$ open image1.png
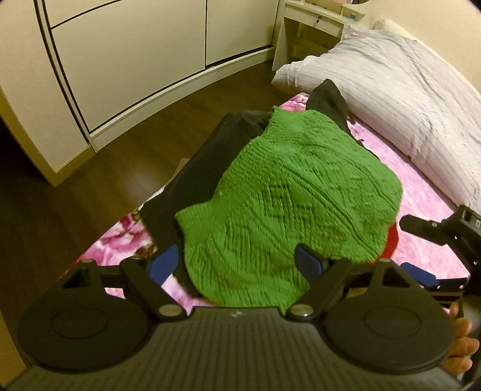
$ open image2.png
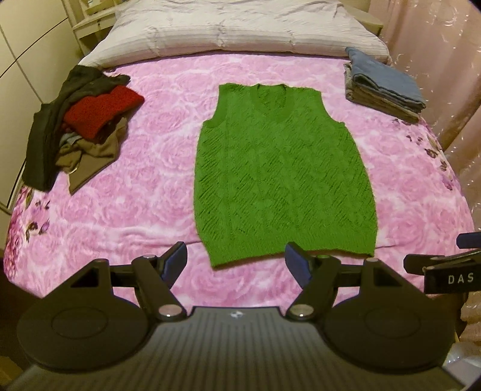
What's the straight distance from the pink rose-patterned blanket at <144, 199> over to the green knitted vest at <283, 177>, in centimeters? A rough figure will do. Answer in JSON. {"estimate_cm": 31}
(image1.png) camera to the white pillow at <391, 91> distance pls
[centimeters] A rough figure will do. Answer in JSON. {"estimate_cm": 52}
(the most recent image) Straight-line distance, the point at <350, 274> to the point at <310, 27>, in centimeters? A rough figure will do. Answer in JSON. {"estimate_cm": 107}
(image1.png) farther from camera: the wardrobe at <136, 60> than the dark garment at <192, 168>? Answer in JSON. {"estimate": true}
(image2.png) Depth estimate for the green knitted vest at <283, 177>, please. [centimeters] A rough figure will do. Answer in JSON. {"estimate_cm": 49}
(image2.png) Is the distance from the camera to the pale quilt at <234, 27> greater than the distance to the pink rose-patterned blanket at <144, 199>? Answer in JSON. {"estimate": true}
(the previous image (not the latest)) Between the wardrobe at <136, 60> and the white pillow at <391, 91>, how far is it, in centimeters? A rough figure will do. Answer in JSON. {"estimate_cm": 111}
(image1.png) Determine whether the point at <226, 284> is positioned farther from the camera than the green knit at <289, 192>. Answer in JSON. {"estimate": true}
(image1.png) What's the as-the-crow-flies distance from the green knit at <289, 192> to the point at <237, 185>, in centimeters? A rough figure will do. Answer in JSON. {"estimate_cm": 6}
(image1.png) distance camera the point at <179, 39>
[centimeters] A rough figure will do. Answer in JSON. {"estimate_cm": 100}
